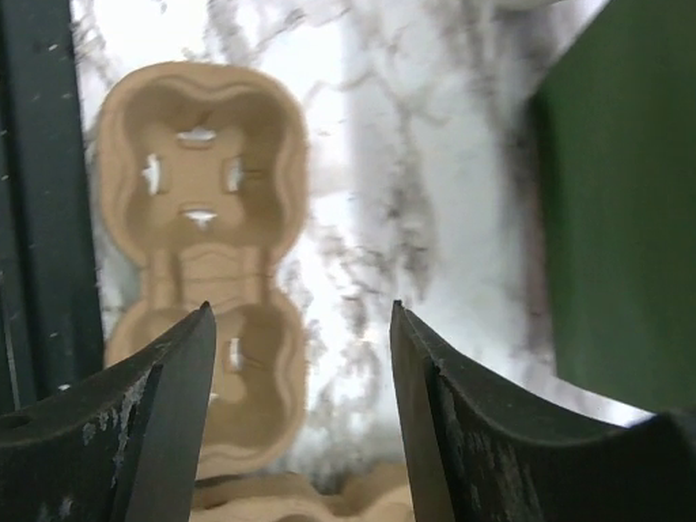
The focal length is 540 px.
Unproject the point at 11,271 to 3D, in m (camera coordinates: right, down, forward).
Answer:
(-0.176, 0.005, 0.269)

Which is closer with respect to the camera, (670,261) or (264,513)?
(670,261)

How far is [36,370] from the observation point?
282 millimetres

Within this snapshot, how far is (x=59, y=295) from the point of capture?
0.926 ft

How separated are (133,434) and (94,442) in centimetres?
1.5

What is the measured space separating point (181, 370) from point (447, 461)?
0.060 meters

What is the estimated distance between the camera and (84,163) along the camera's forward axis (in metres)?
0.279

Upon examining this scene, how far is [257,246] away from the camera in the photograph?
28.8 cm

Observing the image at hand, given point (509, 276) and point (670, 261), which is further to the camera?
point (509, 276)

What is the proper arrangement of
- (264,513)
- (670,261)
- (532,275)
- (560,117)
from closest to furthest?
(670,261), (264,513), (560,117), (532,275)

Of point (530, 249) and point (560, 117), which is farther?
point (530, 249)

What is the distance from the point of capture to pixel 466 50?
1.230 feet

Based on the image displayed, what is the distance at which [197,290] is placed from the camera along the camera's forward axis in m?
0.270

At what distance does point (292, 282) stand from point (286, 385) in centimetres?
6.9

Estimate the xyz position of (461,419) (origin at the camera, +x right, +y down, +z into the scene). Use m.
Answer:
(0.017, 0.023, 0.080)

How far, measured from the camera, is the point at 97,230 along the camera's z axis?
284mm

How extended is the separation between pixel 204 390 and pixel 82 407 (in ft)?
0.188

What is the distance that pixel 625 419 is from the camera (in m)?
0.488

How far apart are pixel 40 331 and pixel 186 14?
0.193 m

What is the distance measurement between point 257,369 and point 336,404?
7.5 cm

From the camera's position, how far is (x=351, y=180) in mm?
347

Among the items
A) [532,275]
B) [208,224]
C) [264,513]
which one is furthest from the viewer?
[532,275]

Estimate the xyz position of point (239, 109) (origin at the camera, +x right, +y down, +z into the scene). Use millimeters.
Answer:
(-58, -81, 282)
